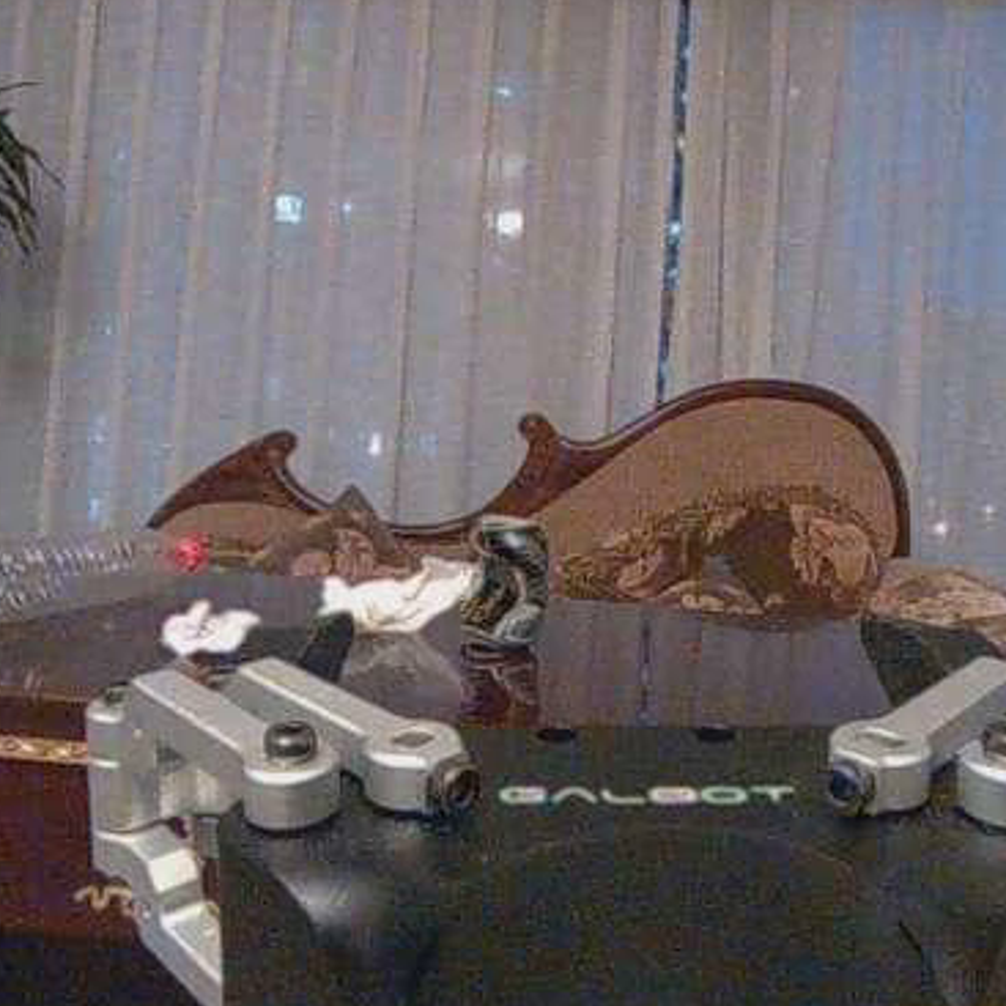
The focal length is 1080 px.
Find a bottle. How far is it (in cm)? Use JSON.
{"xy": [42, 577], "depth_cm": 82.6}
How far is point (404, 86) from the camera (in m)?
3.019
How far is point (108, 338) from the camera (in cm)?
303.7
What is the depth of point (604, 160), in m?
2.995
